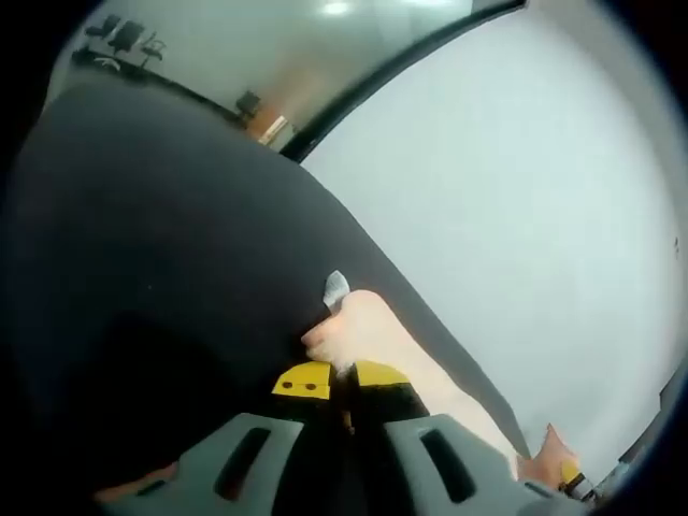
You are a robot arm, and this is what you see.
How far off is the spot at pixel (516, 361) from whoever took this picture, in centimetres? A rough figure will do.
Maybe 56 centimeters.
Checking: how far is the spot at pixel (515, 175) from my camera right now, in centimetres? A rough figure will do.
Somewhere near 51 centimeters.
What's the distance to the spot at pixel (425, 149) from the camera position, in centimetres? A rough figure will do.
Approximately 59 centimeters.
